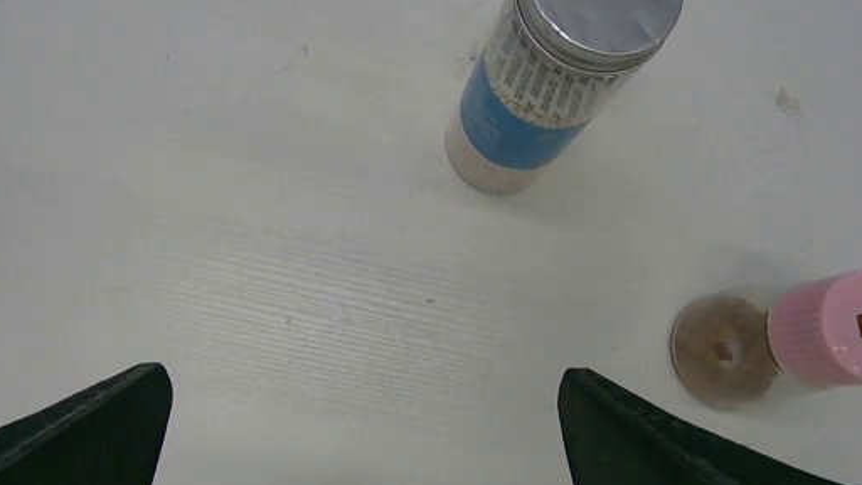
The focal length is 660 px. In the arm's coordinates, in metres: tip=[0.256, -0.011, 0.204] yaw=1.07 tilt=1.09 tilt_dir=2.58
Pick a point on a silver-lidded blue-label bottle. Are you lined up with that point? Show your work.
Silver-lidded blue-label bottle: pixel (591, 5)
Spot straight below the gripper: (336, 412)
Gap right in the image ≈ 0.079 m
Gap up in the image ≈ 0.131 m
Image right, in the arm's axes = (cos(yaw), sin(yaw)) = (cos(1.07), sin(1.07)) = (0.480, 0.877)
Image up, in the arm's axes = (-sin(yaw), cos(yaw)) = (-0.877, 0.480)
Move = gap right · image right + gap up · image up = 0.079 · (0.480, 0.877) + 0.131 · (-0.877, 0.480) = (-0.077, 0.132) m
Target = tip + move = (0.256, -0.011) + (-0.077, 0.132) = (0.179, 0.121) m
Distance to move = √((-0.077)² + 0.132²) = 0.153 m
Lined up (within 0.02 m)? 0.153 ≥ 0.02, so no
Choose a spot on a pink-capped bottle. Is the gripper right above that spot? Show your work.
Pink-capped bottle: pixel (750, 344)
Spot straight below the gripper: (336, 412)
Gap right in the image ≈ 0.189 m
Gap up in the image ≈ 0.029 m
Image right, in the arm's axes = (cos(yaw), sin(yaw)) = (cos(1.07), sin(1.07)) = (0.480, 0.877)
Image up, in the arm's axes = (-sin(yaw), cos(yaw)) = (-0.877, 0.480)
Move = gap right · image right + gap up · image up = 0.189 · (0.480, 0.877) + 0.029 · (-0.877, 0.480) = (0.065, 0.180) m
Target = tip + move = (0.256, -0.011) + (0.065, 0.180) = (0.321, 0.169) m
Distance to move = √(0.065² + 0.180²) = 0.191 m
Lined up (within 0.02 m)? 0.191 ≥ 0.02, so no
